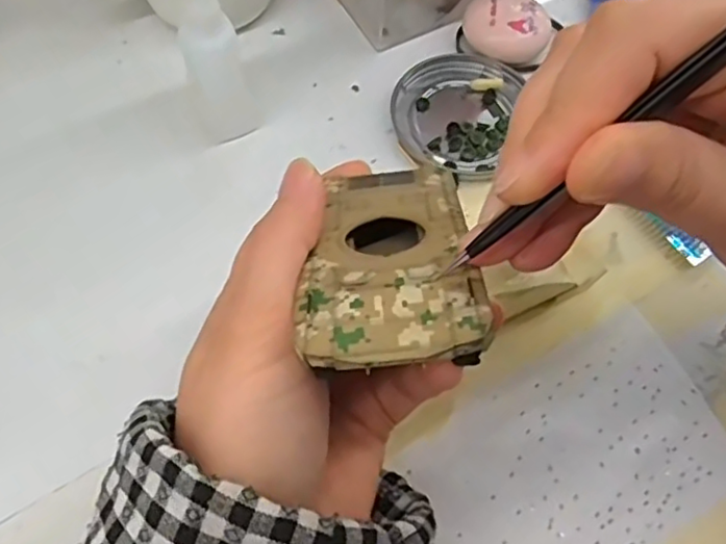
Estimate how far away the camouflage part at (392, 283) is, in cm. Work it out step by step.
Edge pixels: (393, 171), (393, 366)
Real size ≈ 5.7 cm
Size in pixels = 366 - 171 = 195 px
Focal length ≈ 670 px
Distance from the camera = focal length · real size / size in pixels = 670 · 5.7 / 195 = 19.6 cm
